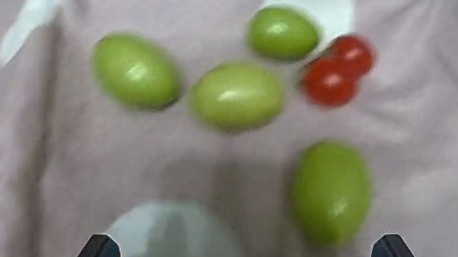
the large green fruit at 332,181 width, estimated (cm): 3.6
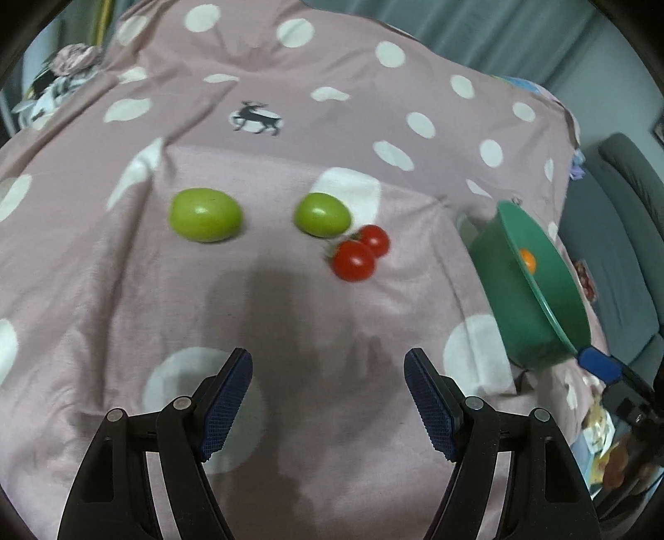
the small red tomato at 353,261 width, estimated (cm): 3.1
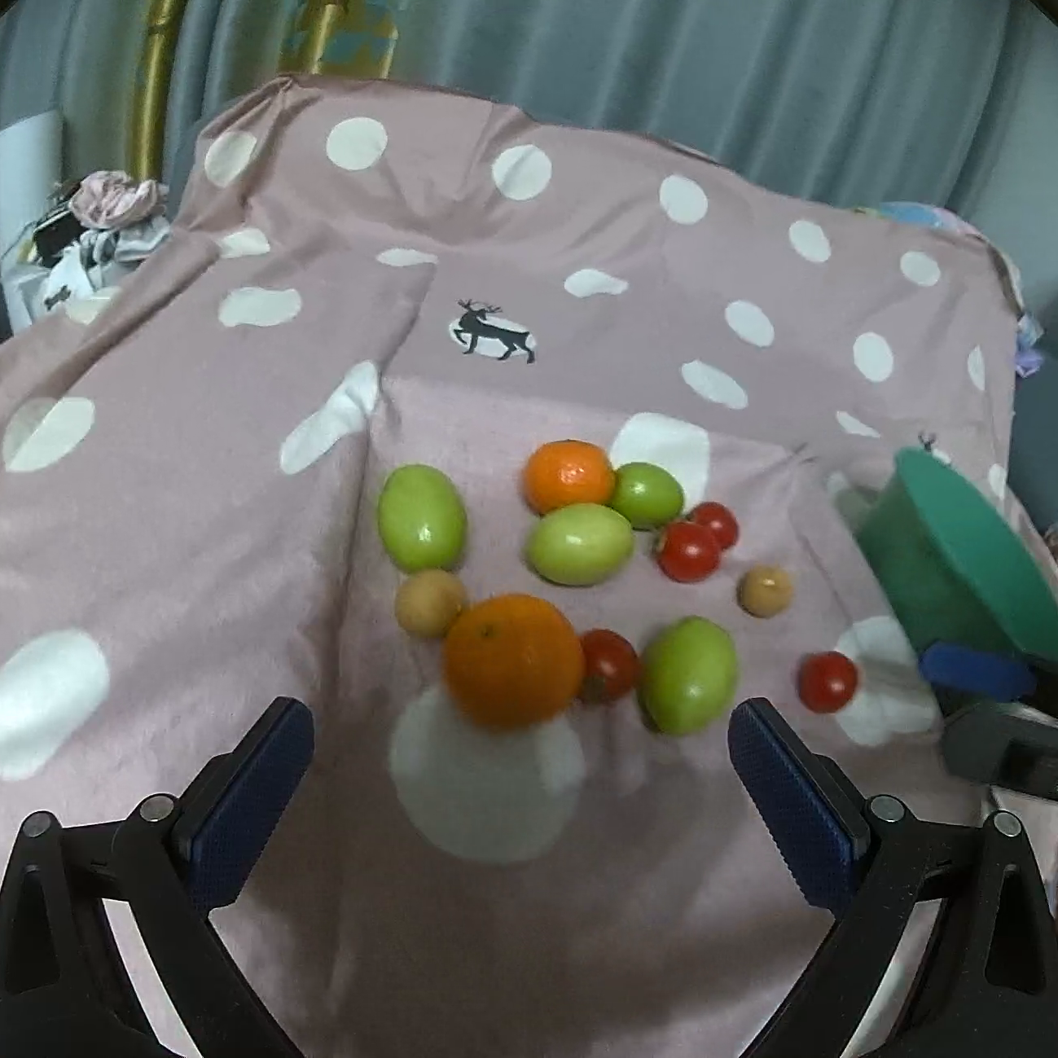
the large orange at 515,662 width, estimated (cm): 4.4
